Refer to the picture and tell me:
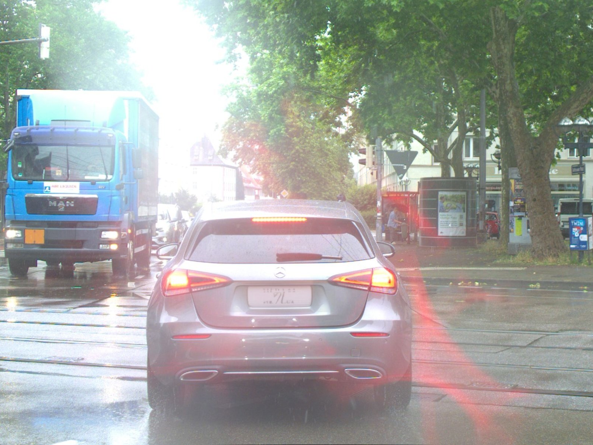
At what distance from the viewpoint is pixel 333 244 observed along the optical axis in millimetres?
7909

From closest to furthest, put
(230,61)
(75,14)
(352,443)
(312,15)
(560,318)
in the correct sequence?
(352,443) → (560,318) → (312,15) → (230,61) → (75,14)

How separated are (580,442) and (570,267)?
2411 cm

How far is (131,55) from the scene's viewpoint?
7180 centimetres

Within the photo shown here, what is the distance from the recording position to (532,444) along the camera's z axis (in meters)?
7.63

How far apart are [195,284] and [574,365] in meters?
4.83

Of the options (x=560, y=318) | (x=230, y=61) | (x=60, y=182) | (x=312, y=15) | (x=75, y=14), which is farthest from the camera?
(x=75, y=14)

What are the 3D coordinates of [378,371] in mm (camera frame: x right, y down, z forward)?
(510, 914, 7841)

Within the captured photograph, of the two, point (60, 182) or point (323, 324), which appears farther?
point (60, 182)

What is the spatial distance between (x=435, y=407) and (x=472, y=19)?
108ft

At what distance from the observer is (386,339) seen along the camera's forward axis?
25.8ft

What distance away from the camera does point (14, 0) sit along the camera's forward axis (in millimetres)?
70796

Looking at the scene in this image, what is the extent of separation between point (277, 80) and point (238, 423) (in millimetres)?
53800

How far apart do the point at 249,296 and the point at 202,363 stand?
50 centimetres

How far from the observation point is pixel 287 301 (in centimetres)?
798

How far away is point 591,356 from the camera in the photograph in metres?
11.8

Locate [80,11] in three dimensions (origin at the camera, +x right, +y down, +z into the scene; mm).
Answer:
(-13040, -12648, 76826)

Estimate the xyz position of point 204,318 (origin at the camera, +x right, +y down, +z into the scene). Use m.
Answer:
(-0.57, 0.59, 7.88)

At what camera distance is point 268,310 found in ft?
26.1

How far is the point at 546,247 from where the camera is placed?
1399 inches

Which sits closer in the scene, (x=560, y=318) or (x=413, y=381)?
(x=413, y=381)

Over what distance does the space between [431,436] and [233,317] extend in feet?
4.65

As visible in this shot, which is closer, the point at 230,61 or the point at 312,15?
the point at 312,15
